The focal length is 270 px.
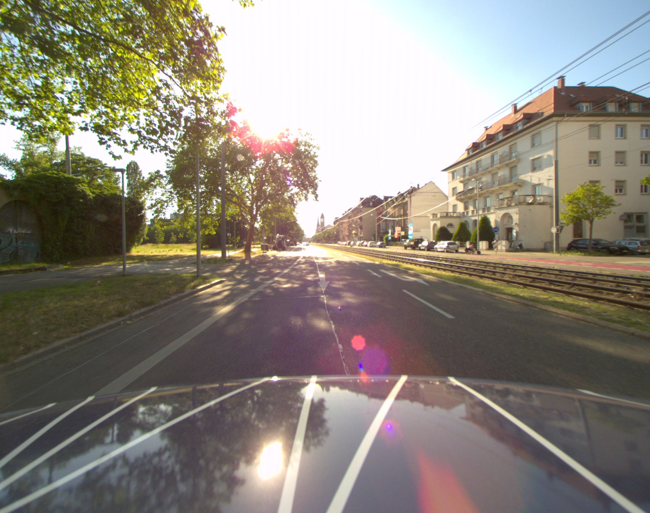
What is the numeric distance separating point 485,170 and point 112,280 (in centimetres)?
4962

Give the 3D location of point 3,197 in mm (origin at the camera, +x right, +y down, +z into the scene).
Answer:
(-17871, -3252, 13891)

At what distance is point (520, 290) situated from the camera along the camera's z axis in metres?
8.77

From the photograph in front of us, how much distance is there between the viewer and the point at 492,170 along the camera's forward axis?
140 ft

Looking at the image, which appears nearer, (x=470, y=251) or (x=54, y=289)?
(x=54, y=289)

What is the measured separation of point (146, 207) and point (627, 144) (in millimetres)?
56025

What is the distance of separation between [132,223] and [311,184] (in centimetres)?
1988

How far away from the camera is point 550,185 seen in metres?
33.0

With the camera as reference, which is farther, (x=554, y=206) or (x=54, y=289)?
(x=554, y=206)

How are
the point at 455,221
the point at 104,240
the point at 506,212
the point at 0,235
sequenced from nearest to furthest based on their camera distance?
the point at 0,235
the point at 104,240
the point at 506,212
the point at 455,221

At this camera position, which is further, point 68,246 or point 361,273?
point 68,246

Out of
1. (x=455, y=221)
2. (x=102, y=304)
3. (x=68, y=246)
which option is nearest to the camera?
(x=102, y=304)

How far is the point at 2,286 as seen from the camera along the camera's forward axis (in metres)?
9.41

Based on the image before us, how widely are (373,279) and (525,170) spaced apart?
123 feet

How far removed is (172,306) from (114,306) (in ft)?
4.51

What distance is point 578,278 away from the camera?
33.2 feet

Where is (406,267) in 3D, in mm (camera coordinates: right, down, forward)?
(4481, 569, 15082)

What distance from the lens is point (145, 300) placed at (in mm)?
7435

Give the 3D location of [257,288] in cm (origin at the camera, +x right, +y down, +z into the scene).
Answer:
(-263, 123, 1027)

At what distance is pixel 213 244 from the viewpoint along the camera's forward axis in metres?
59.9

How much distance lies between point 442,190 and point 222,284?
77.7m

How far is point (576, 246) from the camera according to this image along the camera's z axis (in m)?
29.6

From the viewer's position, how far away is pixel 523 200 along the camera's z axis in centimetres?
3277
